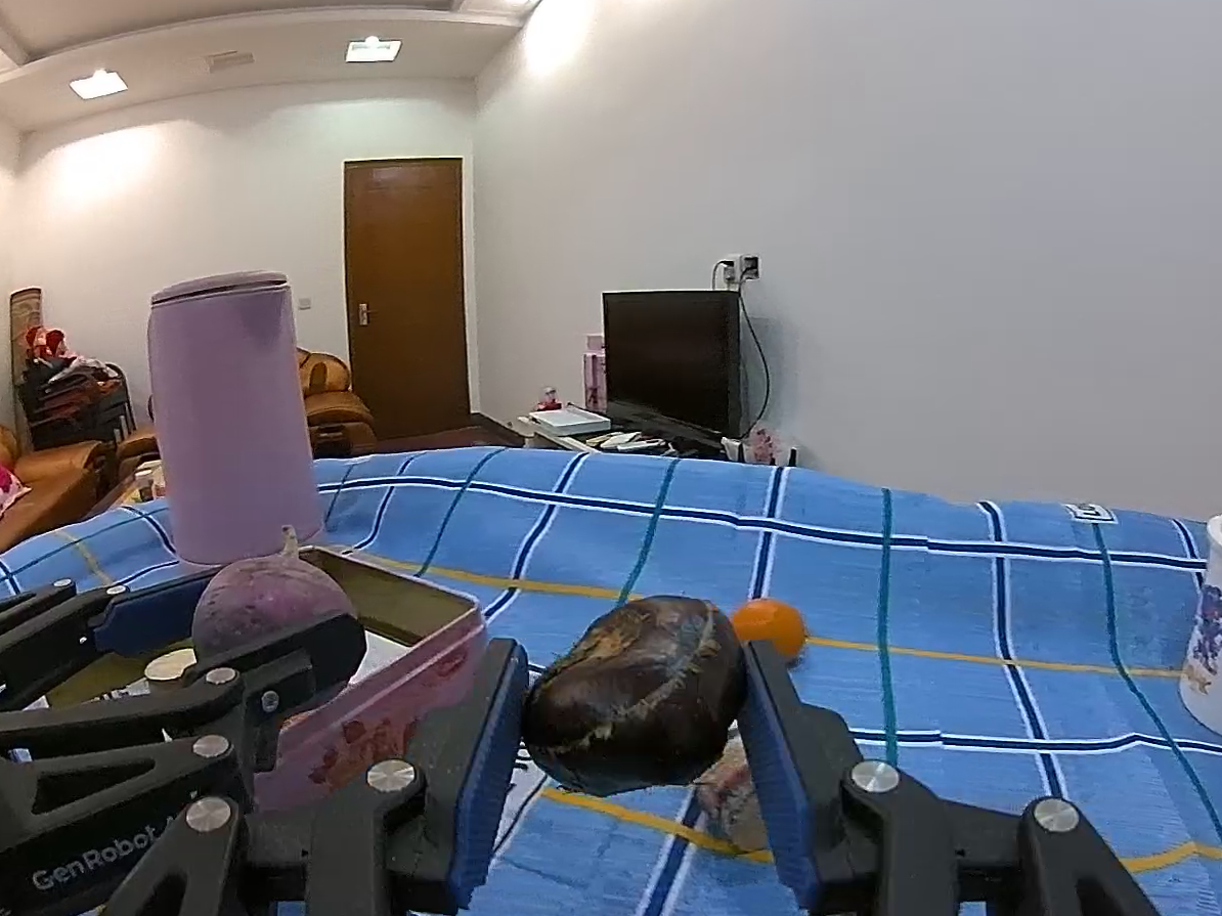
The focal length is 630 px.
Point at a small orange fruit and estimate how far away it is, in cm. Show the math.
Pixel: (764, 617)
Endpoints: (736, 609), (804, 640)
Size in pixels = sqrt((804 - 736)^2 + (640 - 609)^2) = 75 px
Physical size: about 4.0 cm
Distance = focal length * physical size / size in pixels = 630 * 4.0 / 75 = 33.6 cm
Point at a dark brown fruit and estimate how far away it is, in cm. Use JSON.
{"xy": [645, 700], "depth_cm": 9.4}
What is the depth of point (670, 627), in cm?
10.6
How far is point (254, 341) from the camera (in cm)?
39.5
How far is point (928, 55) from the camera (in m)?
1.110
